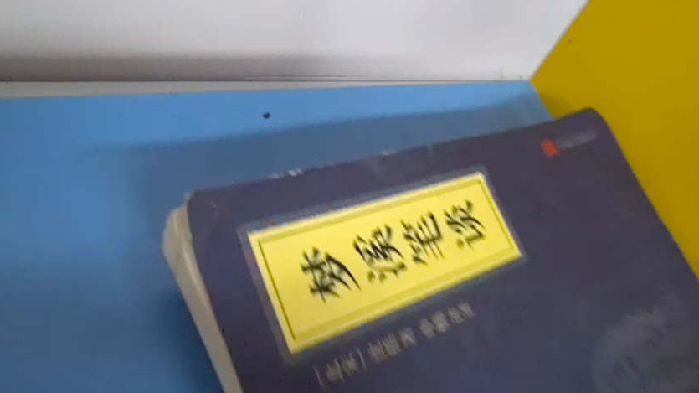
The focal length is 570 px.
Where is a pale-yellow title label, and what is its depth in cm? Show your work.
Position in the image: (352, 262)
Endpoints: (365, 203), (406, 305)
Apparent size = sqrt((406 - 365)**2 + (305 - 203)**2) = 110 px
Physical size ~ 3.0 cm
Distance from the camera = focal length * physical size / apparent size = 570 * 3.0 / 110 = 15.5 cm
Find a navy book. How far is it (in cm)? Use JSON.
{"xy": [485, 378], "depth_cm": 16.4}
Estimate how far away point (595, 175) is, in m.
0.224
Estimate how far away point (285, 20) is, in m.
0.398
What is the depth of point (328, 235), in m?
0.155
